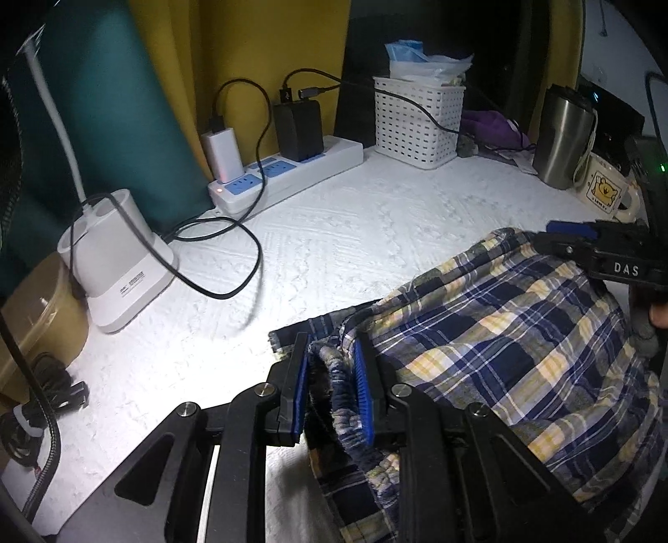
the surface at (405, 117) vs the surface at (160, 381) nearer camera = surface at (160, 381)
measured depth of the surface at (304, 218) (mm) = 237
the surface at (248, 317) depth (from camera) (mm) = 167
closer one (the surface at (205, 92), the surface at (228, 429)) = surface at (228, 429)
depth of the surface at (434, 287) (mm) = 142
